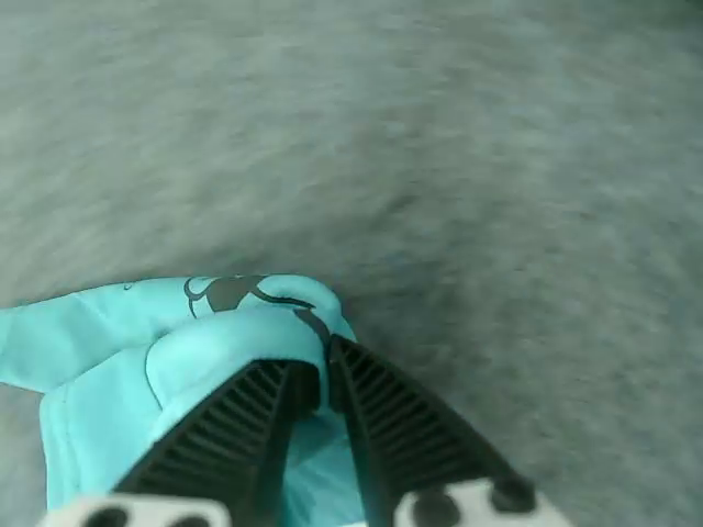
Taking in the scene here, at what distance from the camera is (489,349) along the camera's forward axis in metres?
0.239

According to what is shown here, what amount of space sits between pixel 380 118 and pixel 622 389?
0.179m

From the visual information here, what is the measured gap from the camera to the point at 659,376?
9.02 inches

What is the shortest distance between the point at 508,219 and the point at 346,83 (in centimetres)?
11.5

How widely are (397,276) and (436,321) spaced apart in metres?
0.030

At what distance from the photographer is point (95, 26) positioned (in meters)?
0.300

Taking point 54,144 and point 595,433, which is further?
point 54,144

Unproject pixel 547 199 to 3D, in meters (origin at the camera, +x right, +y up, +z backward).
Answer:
(0.099, 0.033, -0.250)

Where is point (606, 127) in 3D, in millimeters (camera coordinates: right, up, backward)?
(131, 70, -254)

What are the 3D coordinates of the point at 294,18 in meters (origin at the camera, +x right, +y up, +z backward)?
(-0.032, 0.142, -0.286)

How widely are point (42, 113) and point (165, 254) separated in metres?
0.119

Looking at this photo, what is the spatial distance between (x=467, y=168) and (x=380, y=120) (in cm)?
5.4

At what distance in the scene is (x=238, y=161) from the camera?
10.70 inches

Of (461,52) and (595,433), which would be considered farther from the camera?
(461,52)

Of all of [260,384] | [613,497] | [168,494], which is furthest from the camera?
[613,497]

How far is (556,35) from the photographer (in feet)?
0.876

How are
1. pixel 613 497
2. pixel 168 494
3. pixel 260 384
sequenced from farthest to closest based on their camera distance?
pixel 613 497, pixel 260 384, pixel 168 494

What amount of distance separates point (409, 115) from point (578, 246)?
0.109 meters

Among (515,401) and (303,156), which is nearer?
(515,401)

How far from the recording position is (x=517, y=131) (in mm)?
258

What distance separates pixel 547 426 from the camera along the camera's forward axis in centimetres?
23.0

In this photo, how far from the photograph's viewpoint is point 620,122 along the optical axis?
0.832 feet

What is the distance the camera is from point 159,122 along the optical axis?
282mm
